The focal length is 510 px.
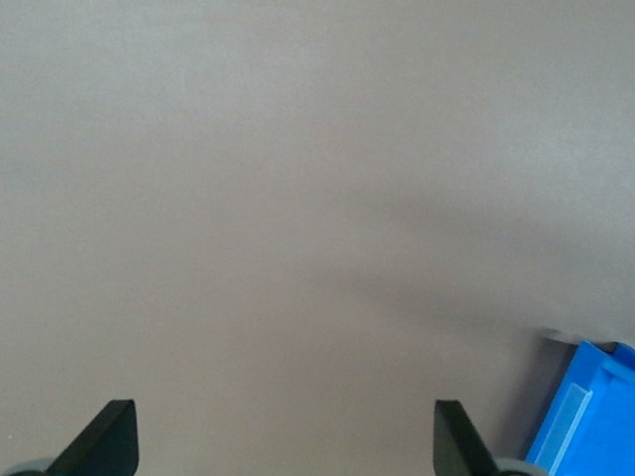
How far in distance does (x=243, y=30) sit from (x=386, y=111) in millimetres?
181

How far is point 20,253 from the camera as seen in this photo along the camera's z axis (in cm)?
61.6

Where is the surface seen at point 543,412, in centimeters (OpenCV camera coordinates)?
(29.5, 22.8, 65.4)

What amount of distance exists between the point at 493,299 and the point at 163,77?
46.8cm

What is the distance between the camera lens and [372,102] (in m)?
0.569

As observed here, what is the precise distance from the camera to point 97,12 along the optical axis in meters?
0.552

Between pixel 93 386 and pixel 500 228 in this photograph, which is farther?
pixel 93 386

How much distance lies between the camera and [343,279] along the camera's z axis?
0.617 meters

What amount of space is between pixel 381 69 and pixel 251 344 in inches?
14.38

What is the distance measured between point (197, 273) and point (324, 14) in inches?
13.03

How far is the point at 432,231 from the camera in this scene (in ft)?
1.974

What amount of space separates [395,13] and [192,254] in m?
0.360

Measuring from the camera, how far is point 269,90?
1.863 ft

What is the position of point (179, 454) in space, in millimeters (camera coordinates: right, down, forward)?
(-187, 292, 676)

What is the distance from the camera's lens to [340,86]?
56.5 cm

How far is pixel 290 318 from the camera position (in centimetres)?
63.0

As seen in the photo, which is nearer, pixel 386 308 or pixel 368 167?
pixel 368 167

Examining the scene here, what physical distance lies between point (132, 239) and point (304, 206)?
212 millimetres

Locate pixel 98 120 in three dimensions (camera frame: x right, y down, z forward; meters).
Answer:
(-0.251, -0.135, 0.578)

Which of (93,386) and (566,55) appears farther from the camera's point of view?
(93,386)

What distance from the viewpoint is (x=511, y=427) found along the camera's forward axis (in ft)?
2.164
